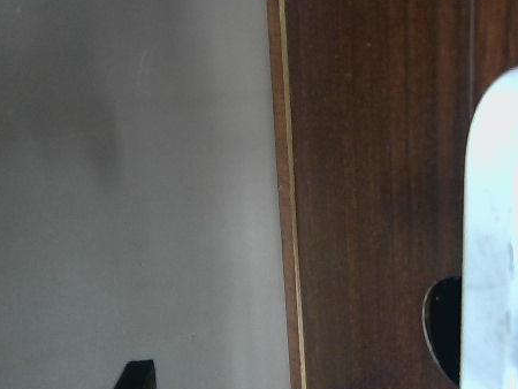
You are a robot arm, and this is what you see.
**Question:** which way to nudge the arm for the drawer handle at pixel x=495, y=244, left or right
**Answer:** Looks like right.

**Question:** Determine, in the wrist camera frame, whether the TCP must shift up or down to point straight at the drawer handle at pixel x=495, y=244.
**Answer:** Move up in the image.

